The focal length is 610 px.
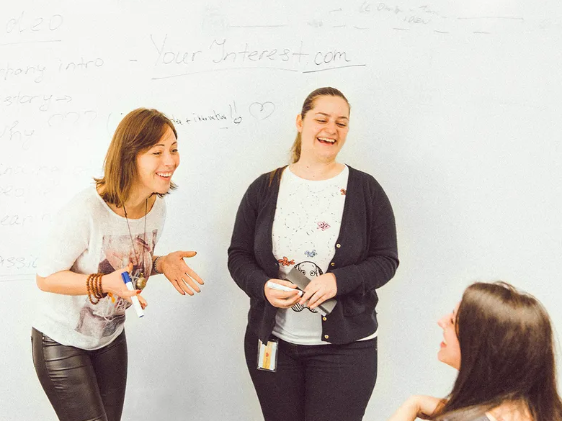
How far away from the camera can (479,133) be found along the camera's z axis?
228cm

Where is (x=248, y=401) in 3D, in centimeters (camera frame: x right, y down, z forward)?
(-14, 82, 261)

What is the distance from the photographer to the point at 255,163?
8.12 feet

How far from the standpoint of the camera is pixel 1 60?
101 inches

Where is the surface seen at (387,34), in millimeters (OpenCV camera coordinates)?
(398, -655, 2291)

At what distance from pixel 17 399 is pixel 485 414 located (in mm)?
2253

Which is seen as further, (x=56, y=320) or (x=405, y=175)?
(x=405, y=175)

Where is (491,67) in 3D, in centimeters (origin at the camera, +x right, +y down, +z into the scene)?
(76, -52, 224)

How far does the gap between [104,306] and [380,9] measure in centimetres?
145

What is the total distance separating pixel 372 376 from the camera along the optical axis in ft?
7.03

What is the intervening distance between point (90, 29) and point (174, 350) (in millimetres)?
1401

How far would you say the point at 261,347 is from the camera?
6.95 feet

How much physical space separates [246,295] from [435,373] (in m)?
0.82

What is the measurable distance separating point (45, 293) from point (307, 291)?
2.82 ft

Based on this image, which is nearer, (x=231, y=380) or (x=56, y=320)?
(x=56, y=320)

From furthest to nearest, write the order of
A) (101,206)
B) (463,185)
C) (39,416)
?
(39,416)
(463,185)
(101,206)

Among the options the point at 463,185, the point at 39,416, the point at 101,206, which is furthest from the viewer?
the point at 39,416

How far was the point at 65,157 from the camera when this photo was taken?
260 cm

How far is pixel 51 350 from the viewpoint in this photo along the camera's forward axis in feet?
6.38

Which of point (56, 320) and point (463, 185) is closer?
point (56, 320)

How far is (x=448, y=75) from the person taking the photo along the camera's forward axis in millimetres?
2270

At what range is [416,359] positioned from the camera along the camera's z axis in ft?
8.03

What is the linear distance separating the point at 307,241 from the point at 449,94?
775mm
